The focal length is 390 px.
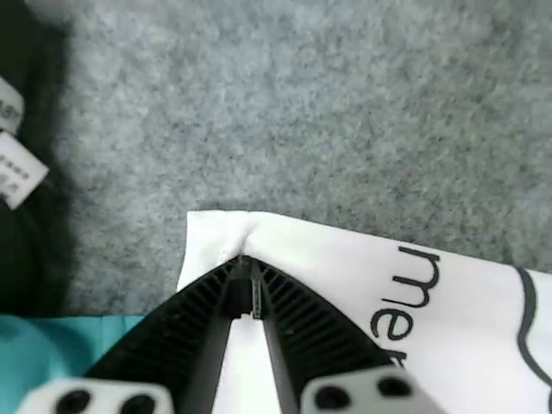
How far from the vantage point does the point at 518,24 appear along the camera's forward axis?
0.346 feet

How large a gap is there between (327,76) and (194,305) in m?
0.072

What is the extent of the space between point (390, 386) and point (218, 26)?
0.097 metres

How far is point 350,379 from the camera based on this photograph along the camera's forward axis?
0.245 ft

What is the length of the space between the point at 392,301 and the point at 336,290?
0.020m

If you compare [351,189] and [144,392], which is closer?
[144,392]

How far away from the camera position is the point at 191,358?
0.279 feet

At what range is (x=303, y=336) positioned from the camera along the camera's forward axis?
0.298ft

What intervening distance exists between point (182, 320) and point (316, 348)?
3.3cm

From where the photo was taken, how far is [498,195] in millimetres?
118

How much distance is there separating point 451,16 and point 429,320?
95mm

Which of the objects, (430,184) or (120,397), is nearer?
(120,397)

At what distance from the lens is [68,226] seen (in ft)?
0.409

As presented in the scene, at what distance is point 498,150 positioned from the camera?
11.4 cm

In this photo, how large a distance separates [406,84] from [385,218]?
3.9 cm

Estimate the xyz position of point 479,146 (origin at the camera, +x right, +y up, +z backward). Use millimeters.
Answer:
(62, 16, -114)

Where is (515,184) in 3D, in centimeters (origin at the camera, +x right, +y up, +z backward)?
(7.4, 0.5, -11.7)

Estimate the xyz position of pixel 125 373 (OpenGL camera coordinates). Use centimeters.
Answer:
(-2.8, -3.5, -8.0)

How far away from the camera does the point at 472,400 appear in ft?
0.440

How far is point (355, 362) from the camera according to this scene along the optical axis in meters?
0.083

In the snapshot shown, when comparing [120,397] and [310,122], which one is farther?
[310,122]
